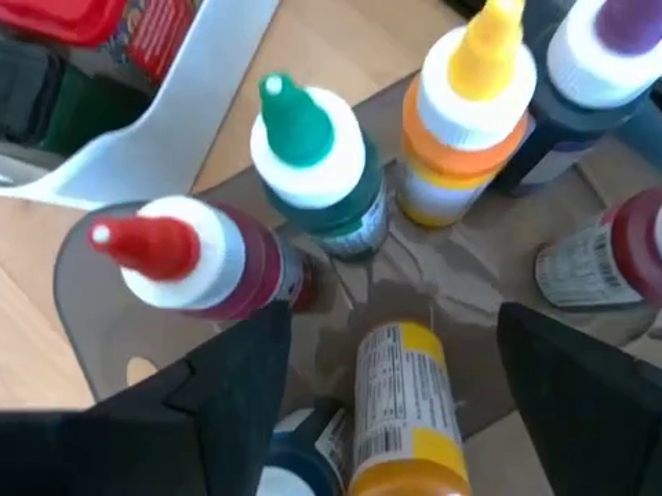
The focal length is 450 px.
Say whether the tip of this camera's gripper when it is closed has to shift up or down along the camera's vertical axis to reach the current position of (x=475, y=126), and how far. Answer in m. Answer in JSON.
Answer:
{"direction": "up", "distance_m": 0.047}

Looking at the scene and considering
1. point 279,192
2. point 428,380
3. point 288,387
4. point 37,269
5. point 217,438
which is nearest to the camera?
point 217,438

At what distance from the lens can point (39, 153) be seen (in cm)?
15.0

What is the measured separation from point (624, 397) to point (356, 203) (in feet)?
0.26

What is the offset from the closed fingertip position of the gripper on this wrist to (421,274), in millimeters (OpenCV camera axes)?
(23, -6, 89)

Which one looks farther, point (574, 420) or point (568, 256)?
point (568, 256)

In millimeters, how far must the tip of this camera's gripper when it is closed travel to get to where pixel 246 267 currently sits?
42

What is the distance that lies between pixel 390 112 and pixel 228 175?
83 millimetres

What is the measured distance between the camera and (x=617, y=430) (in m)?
0.06

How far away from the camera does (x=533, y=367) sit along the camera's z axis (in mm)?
86

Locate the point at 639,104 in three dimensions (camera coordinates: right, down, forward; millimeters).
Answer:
(82, -38, 114)

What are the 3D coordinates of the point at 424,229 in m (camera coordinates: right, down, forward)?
(0.042, -0.008, 0.200)

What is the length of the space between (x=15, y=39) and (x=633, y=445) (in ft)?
0.62

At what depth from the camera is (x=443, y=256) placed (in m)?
0.20

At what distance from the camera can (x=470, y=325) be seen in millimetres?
191

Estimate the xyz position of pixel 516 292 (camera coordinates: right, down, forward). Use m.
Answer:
(0.081, 0.019, 0.190)

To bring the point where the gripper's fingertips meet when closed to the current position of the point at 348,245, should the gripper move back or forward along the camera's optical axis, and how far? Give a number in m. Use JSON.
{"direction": "forward", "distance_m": 0.049}

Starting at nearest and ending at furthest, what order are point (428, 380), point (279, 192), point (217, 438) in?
point (217, 438), point (279, 192), point (428, 380)

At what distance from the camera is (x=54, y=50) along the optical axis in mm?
143

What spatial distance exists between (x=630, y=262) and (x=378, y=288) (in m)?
0.10

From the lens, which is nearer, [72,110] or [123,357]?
[72,110]

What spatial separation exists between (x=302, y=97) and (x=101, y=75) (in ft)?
0.32

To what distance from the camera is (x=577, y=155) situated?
140 mm

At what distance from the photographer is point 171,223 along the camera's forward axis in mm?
101

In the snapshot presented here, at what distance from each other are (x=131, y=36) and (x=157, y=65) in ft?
0.06

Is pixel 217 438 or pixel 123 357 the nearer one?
pixel 217 438

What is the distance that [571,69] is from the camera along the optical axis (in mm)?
104
